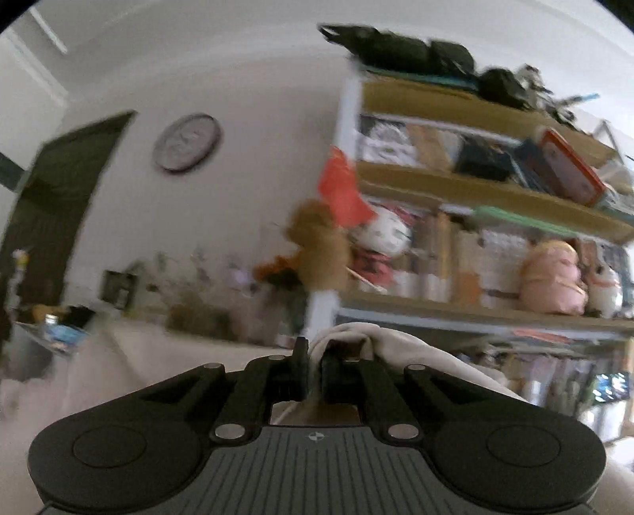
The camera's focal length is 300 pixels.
Camera distance of the surface at (101, 82)? Use cm. -> 116.1
Compute the depth of the surface at (203, 212) in camera coordinates. Use cm. -> 89.6
What's the depth of the surface at (513, 358) in this frame? Use cm. -> 53.2
Tell me the distance from the viewpoint to the surface at (556, 384). Use cm. -> 47.7
Assess if the surface at (269, 254) is at a larger distance from the camera than the surface at (370, 194). (Y/N) -> Y
How far does the surface at (520, 109) lie from the point of view of this shot? Use cm. -> 54.9
